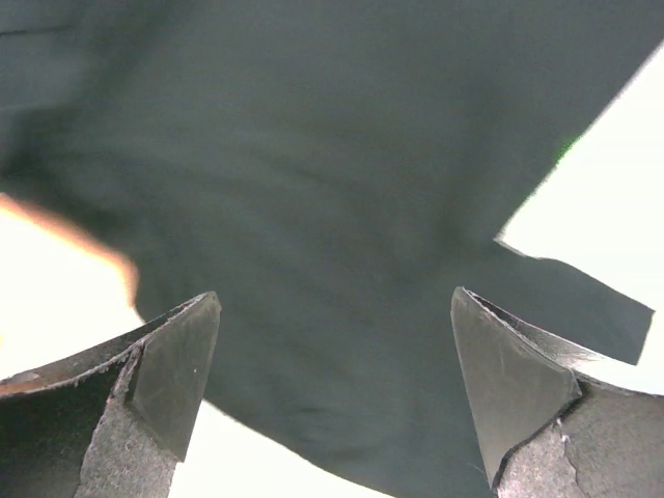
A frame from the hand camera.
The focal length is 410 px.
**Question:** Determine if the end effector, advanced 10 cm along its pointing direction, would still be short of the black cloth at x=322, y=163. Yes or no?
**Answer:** yes

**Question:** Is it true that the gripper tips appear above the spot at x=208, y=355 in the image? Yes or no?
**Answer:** yes

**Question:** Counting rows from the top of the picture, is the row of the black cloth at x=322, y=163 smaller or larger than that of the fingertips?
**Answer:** smaller

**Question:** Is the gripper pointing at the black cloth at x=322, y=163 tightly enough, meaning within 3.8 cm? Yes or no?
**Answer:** no

